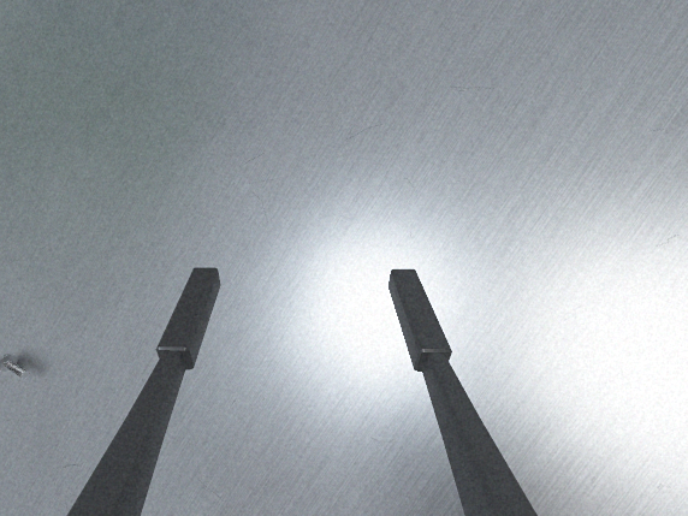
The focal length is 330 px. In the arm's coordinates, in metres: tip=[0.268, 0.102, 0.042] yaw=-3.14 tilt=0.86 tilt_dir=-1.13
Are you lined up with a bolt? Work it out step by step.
Bolt: at (11, 365)
Spot straight below the gripper: (327, 280)
Offset right in the image: about -0.194 m
Offset up in the image: about -0.047 m
Image right, in the arm's axes = (cos(yaw), sin(yaw)) = (cos(-3.14), sin(-3.14)) = (-1.000, -0.002)
Image up, in the arm's axes = (-sin(yaw), cos(yaw)) = (0.002, -1.000)
Move = offset right * image right + offset up * image up = -0.194 * (-1.000, -0.002) + (-0.047) * (0.002, -1.000) = (0.194, 0.047) m
Target = tip + move = (0.268, 0.102) + (0.194, 0.047) = (0.462, 0.149) m
Length of the move = sqrt(0.194^2 + 0.047^2) = 0.200 m
Lined up (within 0.02 m)? 0.200 >= 0.02, so no
